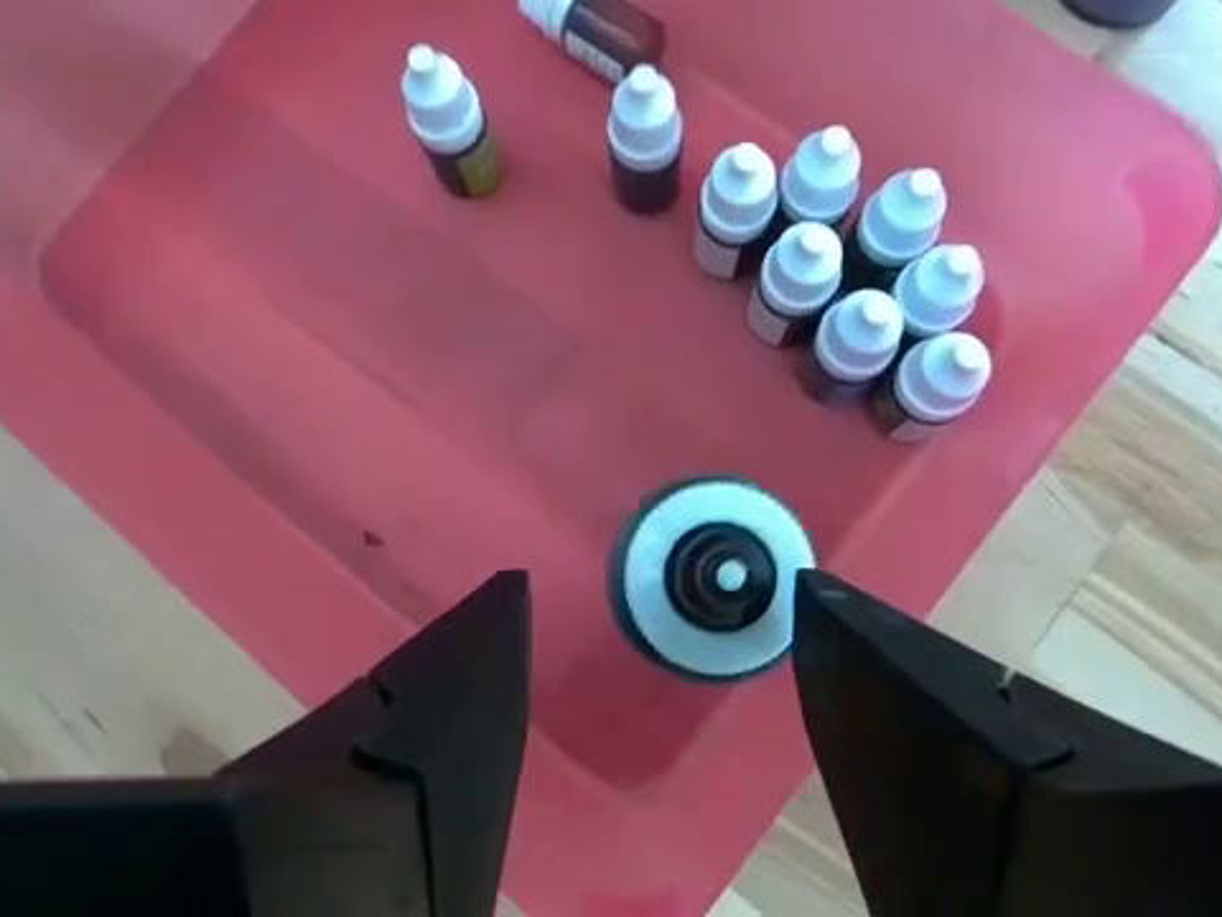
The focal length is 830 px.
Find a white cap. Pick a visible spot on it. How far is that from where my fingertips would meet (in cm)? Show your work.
Where the fingertips would meet: pixel (673, 602), depth ≈ 10.9 cm
White cap: pixel (823, 166), depth ≈ 18.3 cm
Ahead = object depth − fingertip depth = 18.3 − 10.9 = 7.4 cm
Right of the fingertips ≈ 4.0 cm
Down from the fingertips ≈ -8.4 cm
Straight-line distance = √(ahead² + right² + down²) = √(7.4² + 4.0² + (-8.4)²) = 11.9 cm
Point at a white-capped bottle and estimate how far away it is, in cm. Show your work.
Position in the image: (739, 187)
Opposite edges: (701, 206), (772, 215)
Size in pixels = √((772 − 701)² + (215 − 206)²) = 72 px
Physical size ≈ 1.6 cm
Depth = focal length × physical size ÷ size in pixels = 830 × 1.6 ÷ 72 = 18.4 cm
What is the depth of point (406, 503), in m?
0.223
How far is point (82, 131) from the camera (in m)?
0.236
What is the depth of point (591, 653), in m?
0.215
